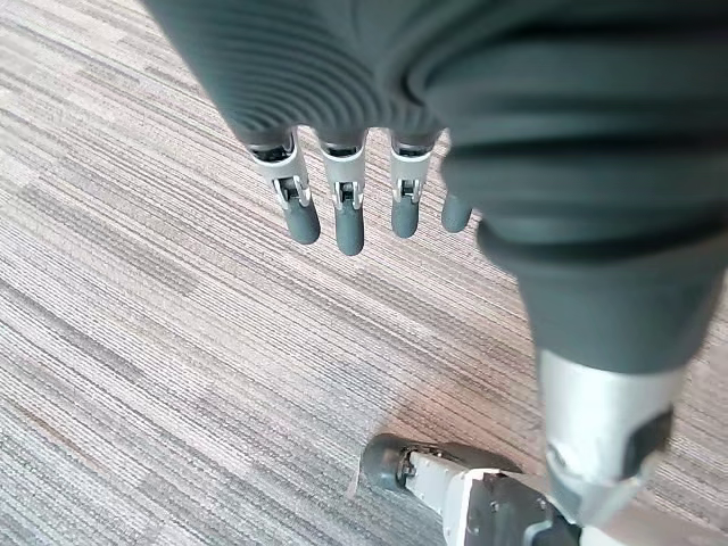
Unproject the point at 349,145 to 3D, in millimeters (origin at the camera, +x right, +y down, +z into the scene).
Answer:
(-8, -41, 103)

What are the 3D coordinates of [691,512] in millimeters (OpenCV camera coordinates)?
(399, 295, 431)

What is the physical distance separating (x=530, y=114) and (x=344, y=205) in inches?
4.74

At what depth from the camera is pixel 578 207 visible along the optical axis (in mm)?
47

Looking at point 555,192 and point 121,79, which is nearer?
point 555,192

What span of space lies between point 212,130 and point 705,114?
2.368ft

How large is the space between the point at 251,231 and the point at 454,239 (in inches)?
12.99

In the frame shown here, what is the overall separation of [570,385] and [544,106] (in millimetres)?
49

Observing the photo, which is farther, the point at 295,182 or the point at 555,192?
the point at 295,182

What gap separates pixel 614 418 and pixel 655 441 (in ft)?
0.04

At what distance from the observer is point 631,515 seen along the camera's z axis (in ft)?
0.55

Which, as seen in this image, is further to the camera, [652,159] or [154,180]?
[154,180]

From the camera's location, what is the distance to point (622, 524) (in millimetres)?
158

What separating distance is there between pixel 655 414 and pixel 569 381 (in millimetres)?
15

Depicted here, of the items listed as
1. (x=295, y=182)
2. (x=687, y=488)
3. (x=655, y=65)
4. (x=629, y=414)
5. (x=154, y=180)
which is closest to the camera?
(x=655, y=65)

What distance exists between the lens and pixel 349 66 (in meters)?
0.06

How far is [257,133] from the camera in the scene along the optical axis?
9.4 cm

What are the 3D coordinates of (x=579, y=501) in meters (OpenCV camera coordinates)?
(0.045, 0.049, 0.076)

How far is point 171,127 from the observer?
622 mm

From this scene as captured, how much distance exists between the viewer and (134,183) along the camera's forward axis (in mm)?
582

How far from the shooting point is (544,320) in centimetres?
6.0

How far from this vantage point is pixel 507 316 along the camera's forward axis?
515 millimetres

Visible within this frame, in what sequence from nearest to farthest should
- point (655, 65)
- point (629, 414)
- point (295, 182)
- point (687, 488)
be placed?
point (655, 65) < point (629, 414) < point (295, 182) < point (687, 488)
